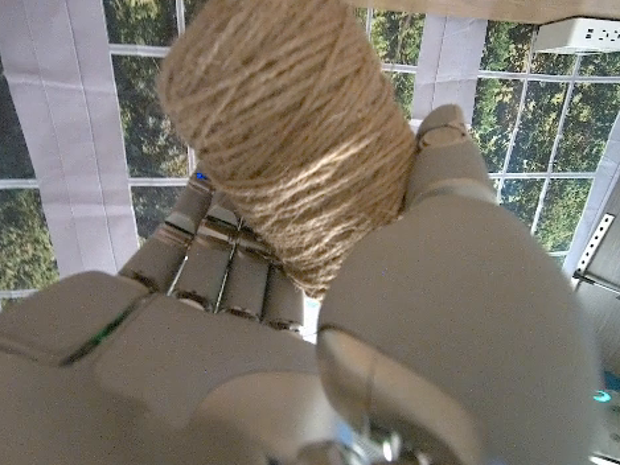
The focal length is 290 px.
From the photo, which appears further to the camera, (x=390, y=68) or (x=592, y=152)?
(x=592, y=152)

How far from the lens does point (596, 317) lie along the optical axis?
5.901ft

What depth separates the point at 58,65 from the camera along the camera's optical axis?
1.429 feet

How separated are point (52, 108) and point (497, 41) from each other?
864 millimetres

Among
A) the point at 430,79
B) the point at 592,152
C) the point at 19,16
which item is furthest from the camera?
the point at 592,152

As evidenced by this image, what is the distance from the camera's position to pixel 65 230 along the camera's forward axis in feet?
1.672

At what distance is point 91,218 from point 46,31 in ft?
0.922

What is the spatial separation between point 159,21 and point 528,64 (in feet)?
2.493

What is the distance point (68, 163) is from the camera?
48.0cm

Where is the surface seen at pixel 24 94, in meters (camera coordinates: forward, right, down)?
(0.430, -0.461, -0.206)

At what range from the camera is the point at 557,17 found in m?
0.642

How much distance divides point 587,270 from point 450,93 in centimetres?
176.5

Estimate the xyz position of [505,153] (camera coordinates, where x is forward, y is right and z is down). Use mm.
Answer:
(768, 459, -171)

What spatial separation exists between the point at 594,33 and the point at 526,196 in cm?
32.0

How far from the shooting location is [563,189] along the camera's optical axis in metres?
0.849

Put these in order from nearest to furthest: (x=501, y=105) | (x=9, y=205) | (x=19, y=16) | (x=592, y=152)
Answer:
(x=19, y=16) < (x=9, y=205) < (x=501, y=105) < (x=592, y=152)

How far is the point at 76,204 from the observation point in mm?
503

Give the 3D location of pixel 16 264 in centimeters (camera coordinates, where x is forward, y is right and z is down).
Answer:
(50.1, -56.6, 5.7)

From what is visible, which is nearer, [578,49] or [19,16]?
[19,16]

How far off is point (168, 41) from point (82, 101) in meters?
0.172

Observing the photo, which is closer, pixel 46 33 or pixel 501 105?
pixel 46 33

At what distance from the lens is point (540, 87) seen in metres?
0.744

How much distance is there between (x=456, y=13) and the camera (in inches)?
23.94
